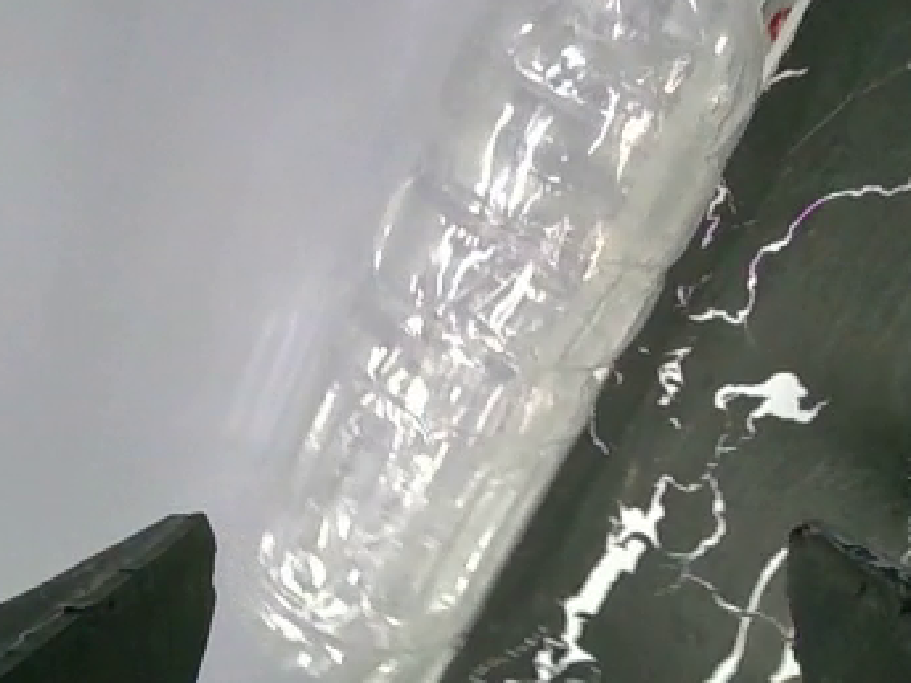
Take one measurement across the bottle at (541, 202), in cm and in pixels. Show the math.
Physical span ≈ 5.8 cm
Endpoints: (423, 149), (672, 262)
Span in the image = √((672 − 423)² + (262 − 149)²) = 273 px
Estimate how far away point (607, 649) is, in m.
0.24
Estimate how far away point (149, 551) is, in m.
0.12
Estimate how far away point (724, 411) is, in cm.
21.8
